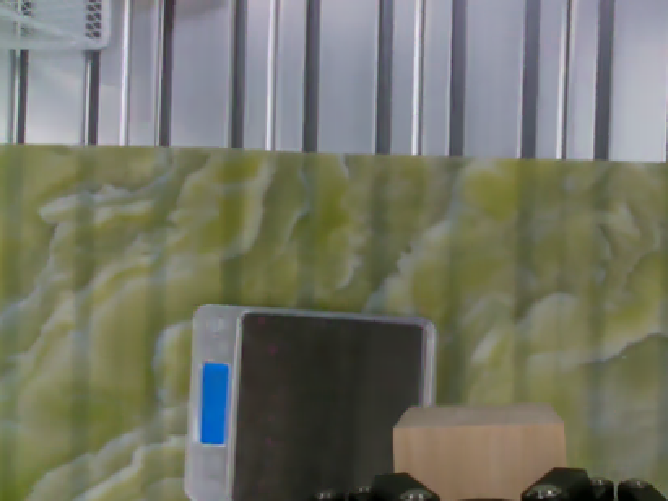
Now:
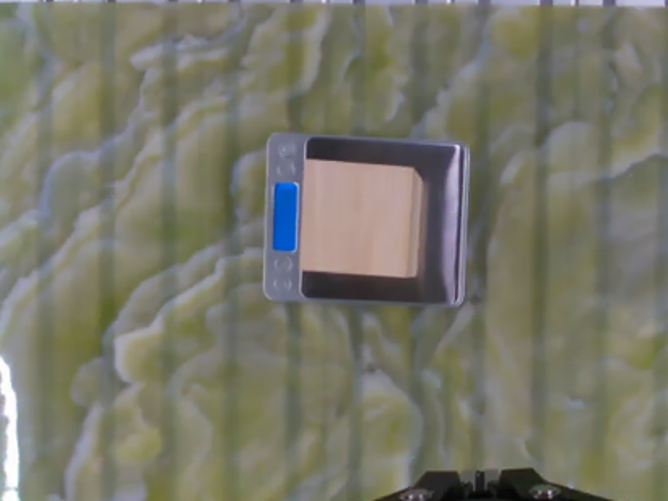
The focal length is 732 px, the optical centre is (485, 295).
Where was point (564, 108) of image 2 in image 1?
[548, 277]
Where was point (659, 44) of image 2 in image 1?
[661, 206]
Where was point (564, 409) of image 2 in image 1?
out of view
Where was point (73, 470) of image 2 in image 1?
out of view
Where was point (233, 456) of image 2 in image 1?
out of view
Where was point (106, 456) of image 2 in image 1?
out of view
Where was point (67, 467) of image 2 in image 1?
out of view
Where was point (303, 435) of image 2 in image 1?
out of view
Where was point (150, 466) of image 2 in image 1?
out of view
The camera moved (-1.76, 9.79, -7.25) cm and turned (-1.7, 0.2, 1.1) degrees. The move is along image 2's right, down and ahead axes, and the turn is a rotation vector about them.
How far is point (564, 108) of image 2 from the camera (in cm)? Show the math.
Same point in image 1: (548, 277)
Lens distortion: small
Corrected for the turn = (548, 277) rotated by (1.7, -0.2, -1.1) degrees = (545, 254)
Shift in y = 254 - 108 = 146 px
Pixels from centre = 254 - 295 = -41 px
Depth = (focal length * move down - pixels from centre * move ahead) / shift = (732 * 9.79 - (-41) * (-7.25)) / 146 = (7166.28 - 297.25) / 146 = 6869.03 / 146 = 47.0 cm
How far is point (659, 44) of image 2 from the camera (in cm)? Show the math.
Same point in image 1: (661, 206)
Lens distortion: small
Corrected for the turn = (661, 206) rotated by (1.7, -0.2, -1.1) degrees = (657, 181)
Shift in y = 181 - 44 = 137 px
Pixels from centre = 181 - 295 = -114 px
Depth = (focal length * move down - pixels from centre * move ahead) / shift = (732 * 9.79 - (-114) * (-7.25)) / 137 = (7166.28 - 826.5) / 137 = 6339.78 / 137 = 46.3 cm
